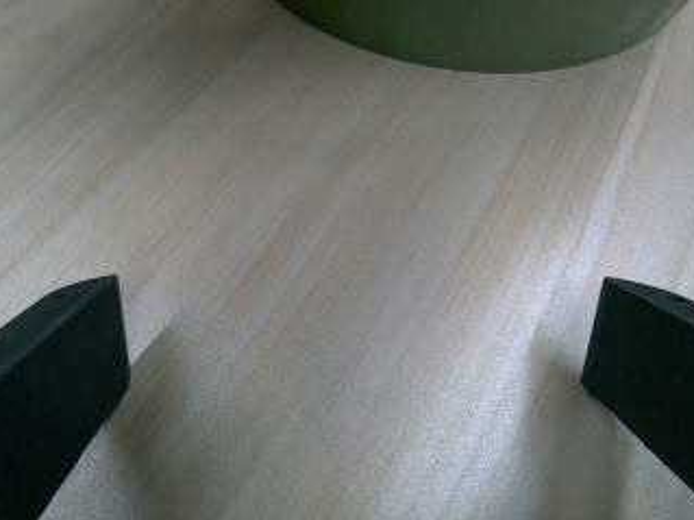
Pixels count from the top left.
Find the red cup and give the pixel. not visible
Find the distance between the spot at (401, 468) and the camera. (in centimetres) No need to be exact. 9 cm
